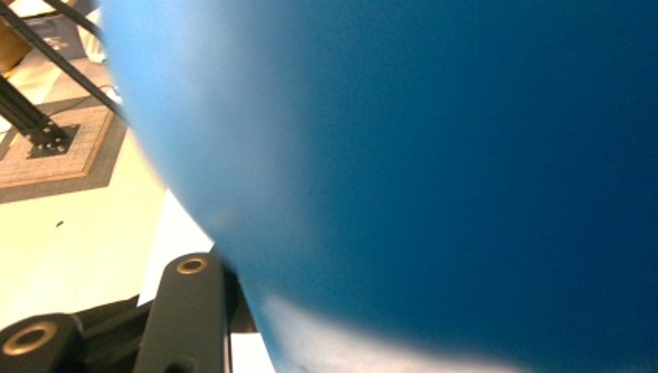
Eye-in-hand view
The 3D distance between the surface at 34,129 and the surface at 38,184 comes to 0.8 ft.
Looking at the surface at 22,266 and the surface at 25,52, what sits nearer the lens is the surface at 22,266.
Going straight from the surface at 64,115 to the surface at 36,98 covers 1.1 ft.
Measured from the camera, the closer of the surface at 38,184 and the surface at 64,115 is the surface at 38,184.
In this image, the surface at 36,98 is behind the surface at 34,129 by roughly 1.2 ft.
